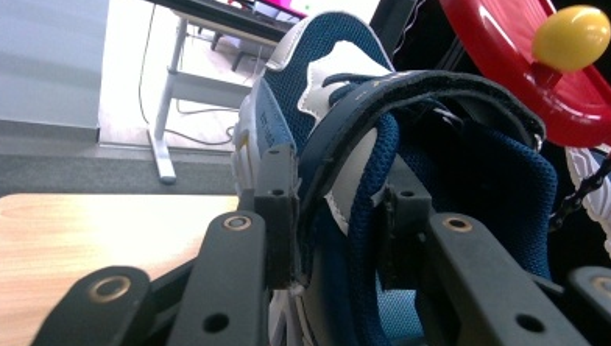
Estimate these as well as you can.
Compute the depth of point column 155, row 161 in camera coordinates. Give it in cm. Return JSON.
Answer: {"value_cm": 162.8}
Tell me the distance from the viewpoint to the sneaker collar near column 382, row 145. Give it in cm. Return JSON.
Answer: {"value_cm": 9.1}
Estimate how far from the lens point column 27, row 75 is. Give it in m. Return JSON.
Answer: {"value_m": 1.291}
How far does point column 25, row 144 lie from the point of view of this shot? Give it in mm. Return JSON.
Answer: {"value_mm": 1378}
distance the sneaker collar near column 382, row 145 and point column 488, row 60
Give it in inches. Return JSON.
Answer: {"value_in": 5.4}
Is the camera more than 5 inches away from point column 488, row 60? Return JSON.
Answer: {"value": true}
